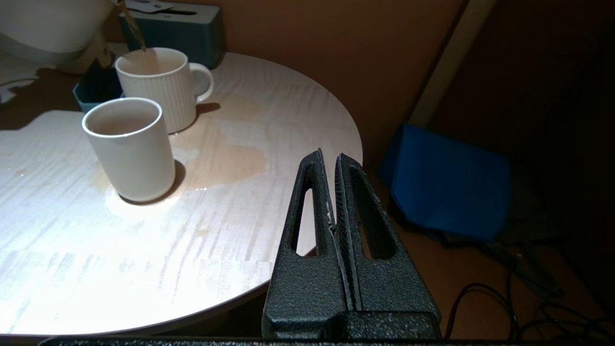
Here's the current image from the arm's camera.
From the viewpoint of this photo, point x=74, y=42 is 16.7 inches away.
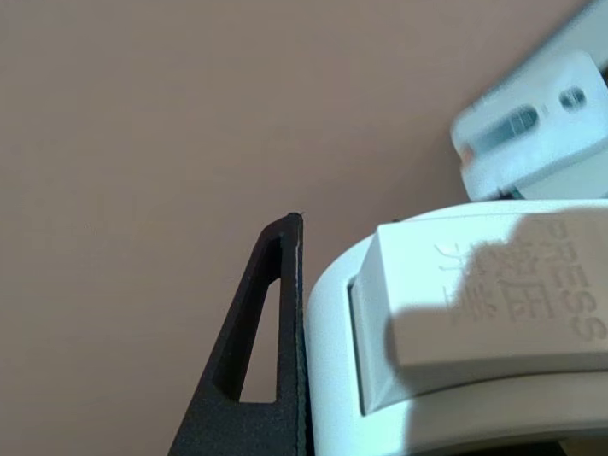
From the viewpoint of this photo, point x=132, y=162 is 12.5 inches away.
